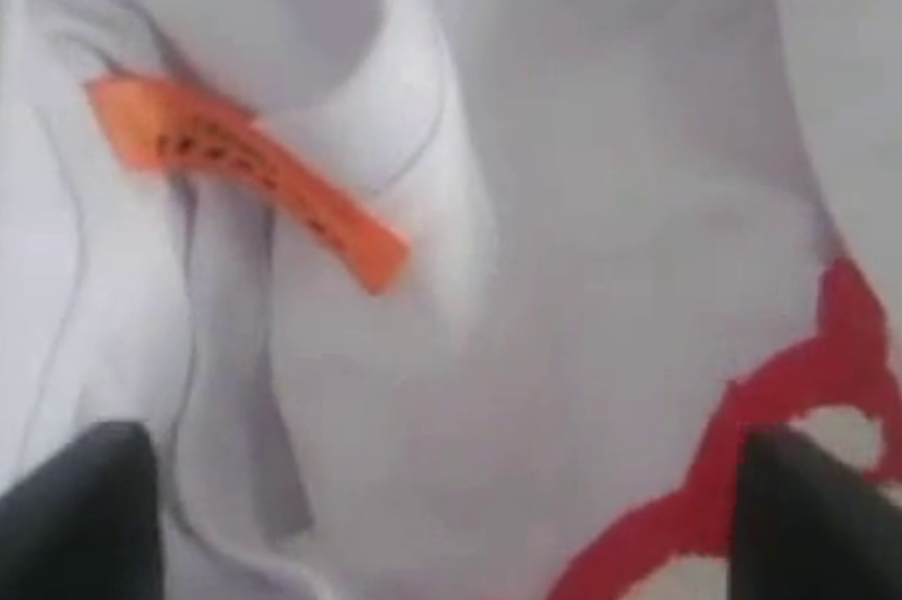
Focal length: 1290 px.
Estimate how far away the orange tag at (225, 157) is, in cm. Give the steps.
Actual size ≈ 5.3 cm
Edges: (87, 86), (411, 253)
Size in pixels = √((411 - 87)² + (253 - 86)²) = 365 px
Distance from the camera = focal length × actual size / size in pixels = 1290 × 5.3 / 365 = 18.7 cm
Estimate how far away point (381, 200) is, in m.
0.191
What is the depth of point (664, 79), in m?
0.255
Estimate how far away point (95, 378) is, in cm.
18.6
